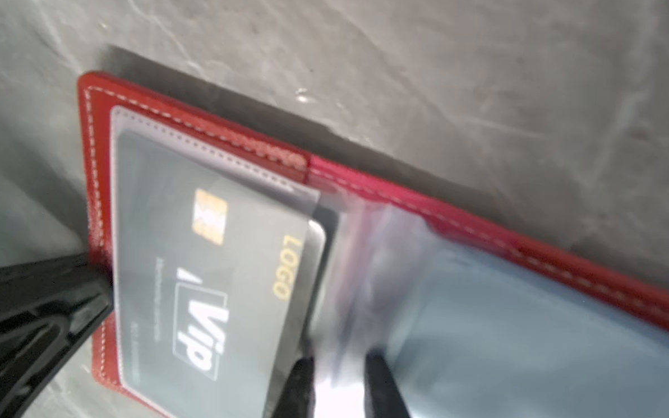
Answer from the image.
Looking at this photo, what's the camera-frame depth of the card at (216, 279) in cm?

10.0

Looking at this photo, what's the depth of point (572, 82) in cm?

6.2

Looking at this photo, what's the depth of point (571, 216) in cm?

7.2

